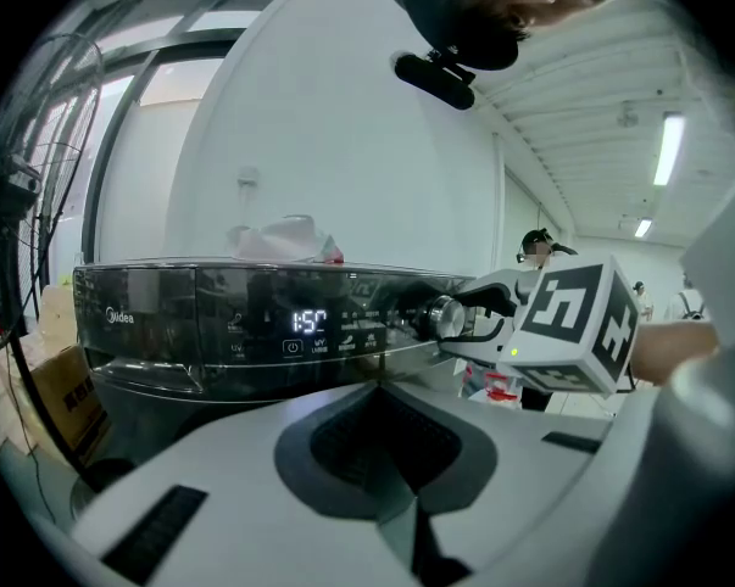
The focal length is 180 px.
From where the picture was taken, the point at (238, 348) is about 14.8 cm away.
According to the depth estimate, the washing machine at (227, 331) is 14.2 cm from the camera.
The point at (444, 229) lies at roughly 119.2 cm from the camera.
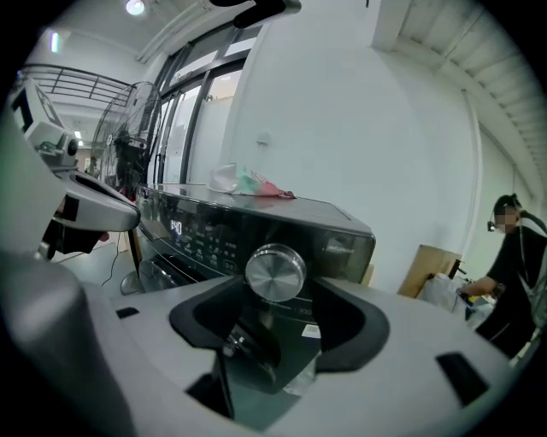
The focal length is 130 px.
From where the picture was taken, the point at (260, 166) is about 92.7 cm away.
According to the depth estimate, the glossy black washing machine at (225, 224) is 12.4 cm from the camera.
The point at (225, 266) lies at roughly 15.5 cm from the camera.
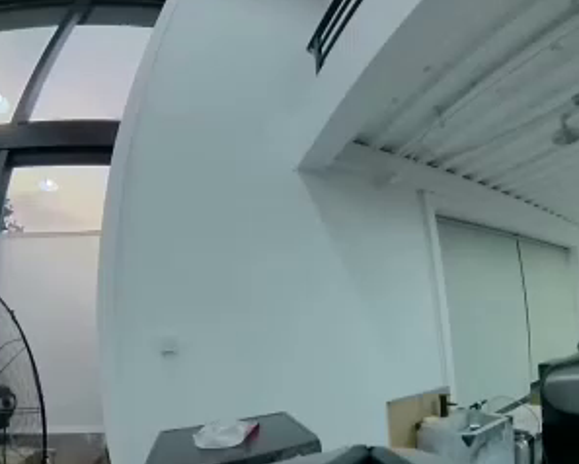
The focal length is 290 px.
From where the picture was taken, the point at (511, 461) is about 122.2 cm away.
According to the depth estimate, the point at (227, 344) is 157.8 cm from the camera.
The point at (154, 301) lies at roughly 155.6 cm from the camera.
